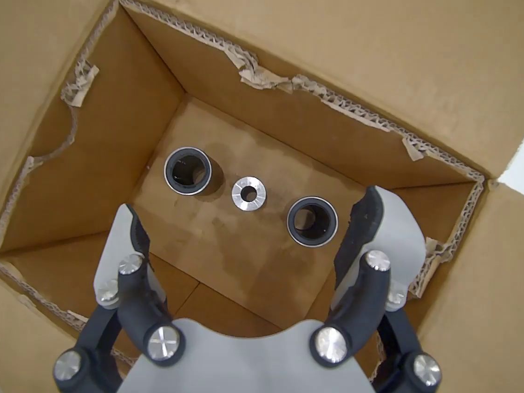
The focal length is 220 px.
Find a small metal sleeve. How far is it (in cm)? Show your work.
Position in the image: (319, 230)
Opposite edges: (286, 222), (337, 222)
Size in pixels = 337 - 286 = 51 px
Real size ≈ 5.2 cm
Distance from the camera = focal length * real size / size in pixels = 220 * 5.2 / 51 = 22.4 cm
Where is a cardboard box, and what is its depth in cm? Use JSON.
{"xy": [325, 78], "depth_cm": 13.7}
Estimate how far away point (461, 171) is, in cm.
13.8
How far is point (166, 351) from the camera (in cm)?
5.5
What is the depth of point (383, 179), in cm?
22.9
